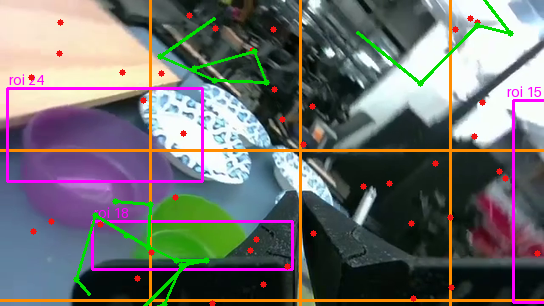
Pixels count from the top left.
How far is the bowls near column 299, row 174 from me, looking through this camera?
Depth: 70.0 cm.
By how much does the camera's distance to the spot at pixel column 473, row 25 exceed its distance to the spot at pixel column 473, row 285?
Estimated 311.9 cm.
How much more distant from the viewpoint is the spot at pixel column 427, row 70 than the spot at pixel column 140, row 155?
It's 310.3 cm deeper.
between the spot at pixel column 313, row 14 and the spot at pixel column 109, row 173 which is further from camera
The spot at pixel column 313, row 14 is farther.
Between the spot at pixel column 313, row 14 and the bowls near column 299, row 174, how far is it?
approx 346.9 cm
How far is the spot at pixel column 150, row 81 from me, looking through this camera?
That's 40.9 cm.
